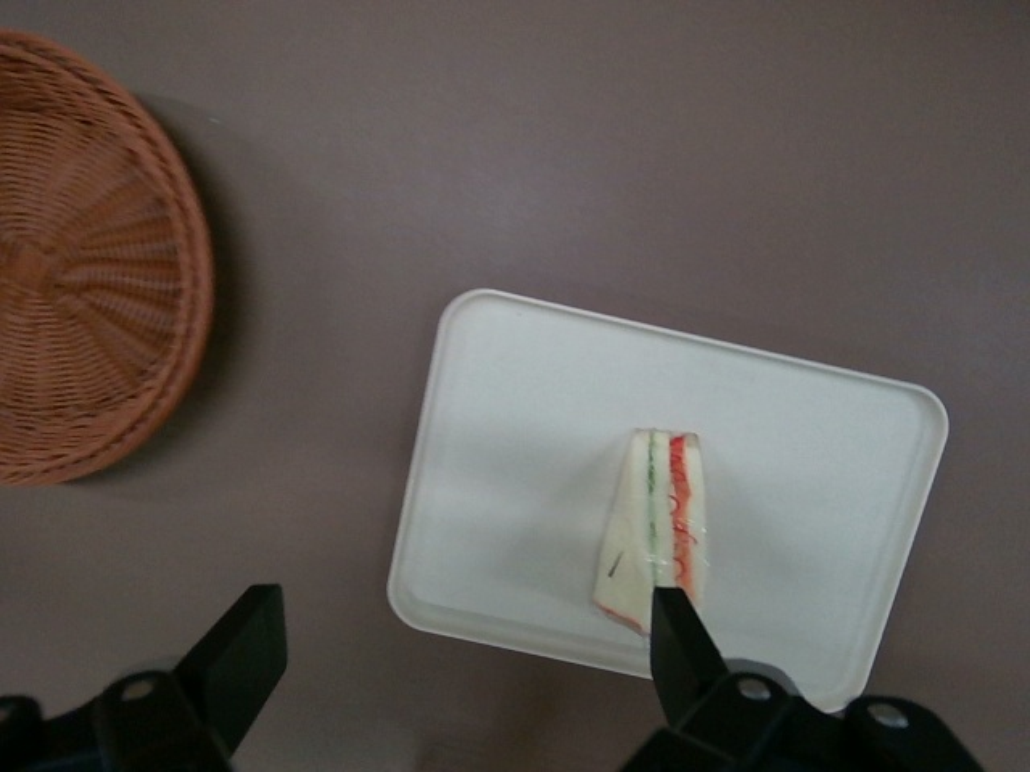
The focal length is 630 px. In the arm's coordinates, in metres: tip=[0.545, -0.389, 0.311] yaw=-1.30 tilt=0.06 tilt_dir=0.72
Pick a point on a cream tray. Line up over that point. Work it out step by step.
Cream tray: pixel (515, 452)
Spot straight below the gripper: (511, 419)
Error right in the image ≈ 0.002 m
Error up in the image ≈ -0.026 m
Image right, in the arm's axes = (cos(yaw), sin(yaw)) = (cos(-1.30), sin(-1.30)) = (0.267, -0.964)
Image up, in the arm's axes = (-sin(yaw), cos(yaw)) = (0.964, 0.267)
Move = error right * image right + error up * image up = 0.002 * (0.267, -0.964) + (-0.026) * (0.964, 0.267) = (-0.025, -0.009) m
Goal = tip + move = (0.545, -0.389) + (-0.025, -0.009) = (0.520, -0.398) m
Length of the move = sqrt((-0.025)^2 + (-0.009)^2) = 0.027 m
Already lined up (within 0.02 m)? 0.027 >= 0.02, so no
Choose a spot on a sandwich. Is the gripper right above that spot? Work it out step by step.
Sandwich: pixel (659, 525)
Spot straight below the gripper: (511, 419)
Error right in the image ≈ 0.104 m
Error up in the image ≈ -0.074 m
Image right, in the arm's axes = (cos(yaw), sin(yaw)) = (cos(-1.30), sin(-1.30)) = (0.267, -0.964)
Image up, in the arm's axes = (-sin(yaw), cos(yaw)) = (0.964, 0.267)
Move = error right * image right + error up * image up = 0.104 * (0.267, -0.964) + (-0.074) * (0.964, 0.267) = (-0.044, -0.120) m
Goal = tip + move = (0.545, -0.389) + (-0.044, -0.120) = (0.501, -0.509) m
Length of the move = sqrt((-0.044)^2 + (-0.120)^2) = 0.128 m
Lined up (within 0.02 m)? 0.128 >= 0.02, so no
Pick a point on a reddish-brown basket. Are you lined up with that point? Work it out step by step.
Reddish-brown basket: pixel (79, 274)
Spot straight below the gripper: (511, 419)
Error right in the image ≈ -0.305 m
Error up in the image ≈ 0.109 m
Image right, in the arm's axes = (cos(yaw), sin(yaw)) = (cos(-1.30), sin(-1.30)) = (0.267, -0.964)
Image up, in the arm's axes = (-sin(yaw), cos(yaw)) = (0.964, 0.267)
Move = error right * image right + error up * image up = -0.305 * (0.267, -0.964) + 0.109 * (0.964, 0.267) = (0.024, 0.323) m
Goal = tip + move = (0.545, -0.389) + (0.024, 0.323) = (0.569, -0.066) m
Length of the move = sqrt(0.024^2 + 0.323^2) = 0.324 m
Lined up (within 0.02 m)? 0.324 >= 0.02, so no
